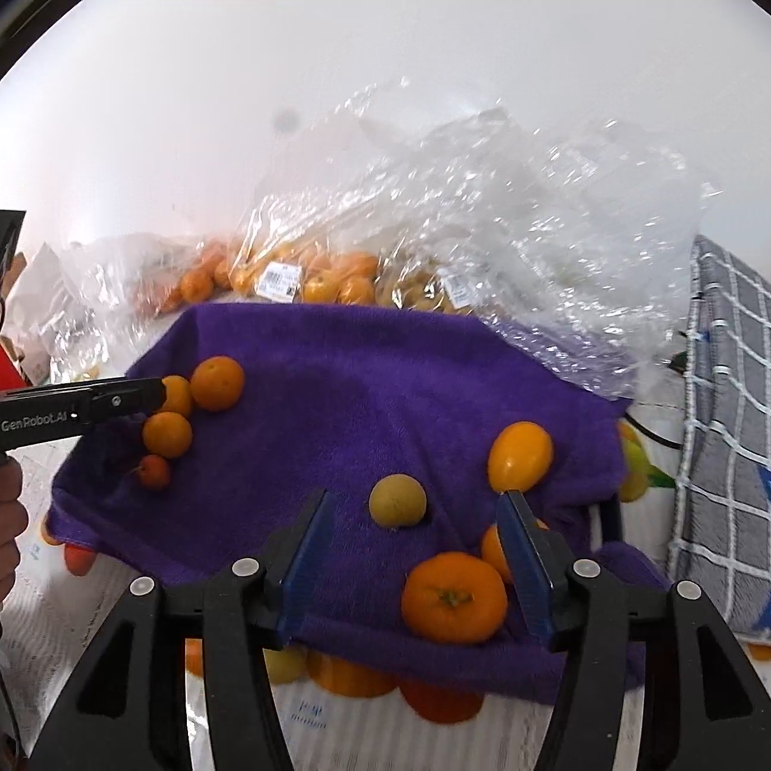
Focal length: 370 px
1. From the camera's view, which side of the yellow-green round fruit at (397, 500) should you push, left or right, to slide it away from the yellow oval fruit at (520, 457)?
right
2. In a photo editor, should I drag the yellow oval fruit at (520, 457) left or right to bring it horizontally closer to the yellow-green round fruit at (397, 500)?
left
3. Sweeping upward from the bottom border of the picture, would the yellow oval fruit at (520, 457) be reached after the orange at (455, 596)?
yes
